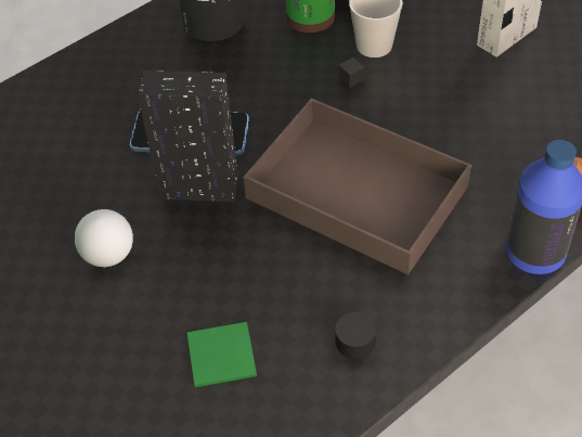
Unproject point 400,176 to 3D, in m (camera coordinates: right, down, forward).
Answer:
(0.135, -0.052, 1.223)

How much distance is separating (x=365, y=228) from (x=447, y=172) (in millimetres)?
128

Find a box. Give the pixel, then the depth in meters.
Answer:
(190,135), 1.123 meters

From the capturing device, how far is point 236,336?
1084mm

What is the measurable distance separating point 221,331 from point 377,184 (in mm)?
277

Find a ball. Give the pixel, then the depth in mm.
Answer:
[103, 238], 1109 mm

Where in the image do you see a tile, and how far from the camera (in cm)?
[221, 355], 107.1 cm

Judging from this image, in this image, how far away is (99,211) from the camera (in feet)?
3.700

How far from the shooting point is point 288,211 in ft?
3.877

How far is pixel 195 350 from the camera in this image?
1.075 meters

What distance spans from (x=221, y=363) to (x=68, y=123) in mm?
434

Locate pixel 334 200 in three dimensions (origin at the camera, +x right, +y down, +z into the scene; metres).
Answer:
(0.053, -0.022, 1.203)

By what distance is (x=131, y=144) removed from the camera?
4.158ft

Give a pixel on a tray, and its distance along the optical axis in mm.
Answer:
(358, 184), 1217 mm

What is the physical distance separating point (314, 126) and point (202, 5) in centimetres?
23.5

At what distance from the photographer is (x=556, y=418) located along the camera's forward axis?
6.147 feet

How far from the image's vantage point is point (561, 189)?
1.028 meters

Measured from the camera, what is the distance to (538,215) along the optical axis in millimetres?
1052
